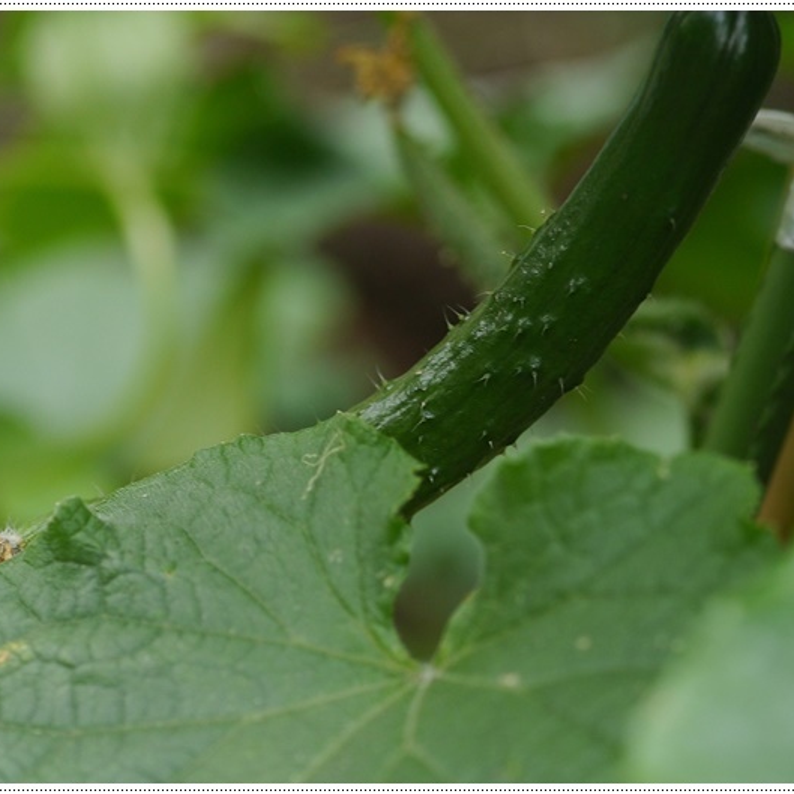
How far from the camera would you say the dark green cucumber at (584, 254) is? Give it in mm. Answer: I'd say 453 millimetres.
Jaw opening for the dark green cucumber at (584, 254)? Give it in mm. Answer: 26 millimetres or so.
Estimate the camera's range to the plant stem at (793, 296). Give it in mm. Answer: Around 495 millimetres.
